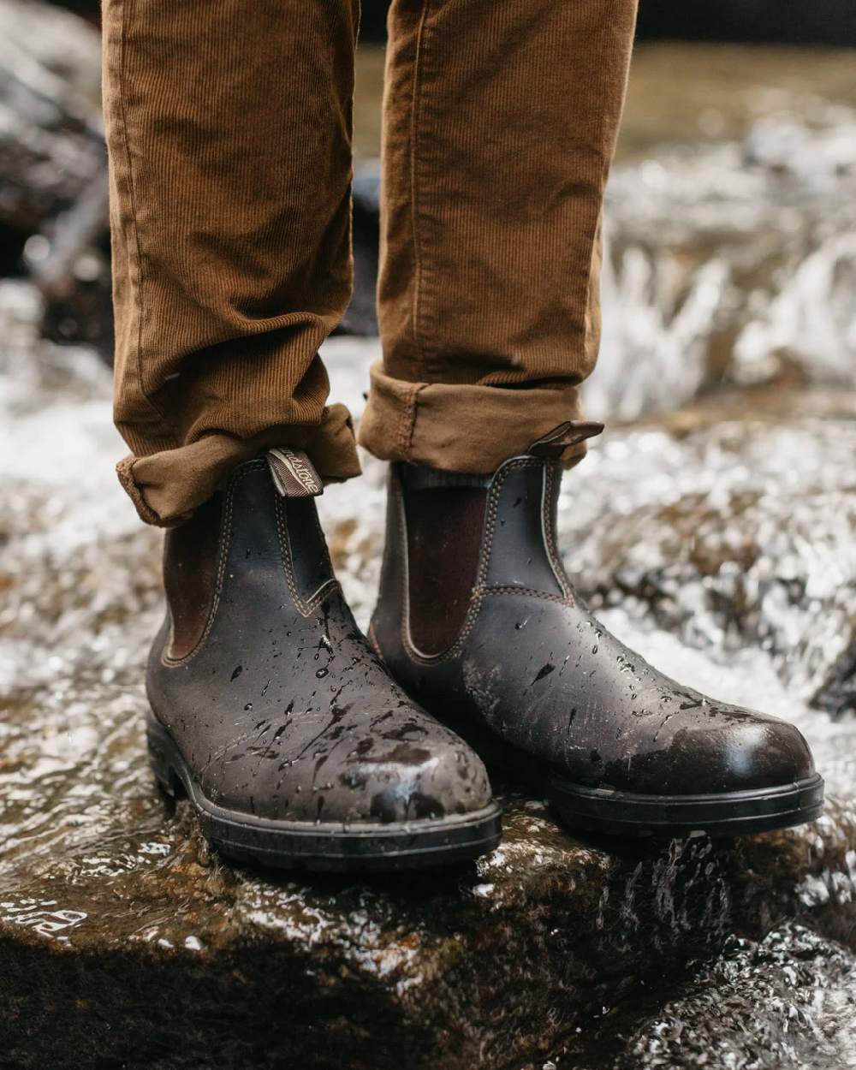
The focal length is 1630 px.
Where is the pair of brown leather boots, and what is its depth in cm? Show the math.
Location: (431, 681)
Opposite edges: (163, 628), (822, 783)
Apparent size = √((822 − 163)² + (783 − 628)²) = 677 px
Real size ≈ 38.6 cm
Depth = focal length × real size ÷ apparent size = 1630 × 38.6 ÷ 677 = 92.9 cm
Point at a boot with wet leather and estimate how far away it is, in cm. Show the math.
Location: (563, 668)
Opposite edges: (389, 510), (749, 831)
Apparent size = √((749 − 389)² + (831 − 510)²) = 482 px
Real size ≈ 28.1 cm
Depth = focal length × real size ÷ apparent size = 1630 × 28.1 ÷ 482 = 95.0 cm
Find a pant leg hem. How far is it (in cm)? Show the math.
Location: (222, 454)
Opposite edges: (125, 490), (352, 435)
Apparent size = √((352 − 125)² + (490 − 435)²) = 234 px
Real size ≈ 13.2 cm
Depth = focal length × real size ÷ apparent size = 1630 × 13.2 ÷ 234 = 91.9 cm
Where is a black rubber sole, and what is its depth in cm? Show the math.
Location: (647, 807)
Opposite edges: (445, 723), (814, 820)
Apparent size = √((814 − 445)² + (820 − 723)²) = 382 px
Real size ≈ 20.8 cm
Depth = focal length × real size ÷ apparent size = 1630 × 20.8 ÷ 382 = 88.8 cm
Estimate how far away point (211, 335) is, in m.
0.889
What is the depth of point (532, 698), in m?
0.936
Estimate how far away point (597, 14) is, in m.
0.918
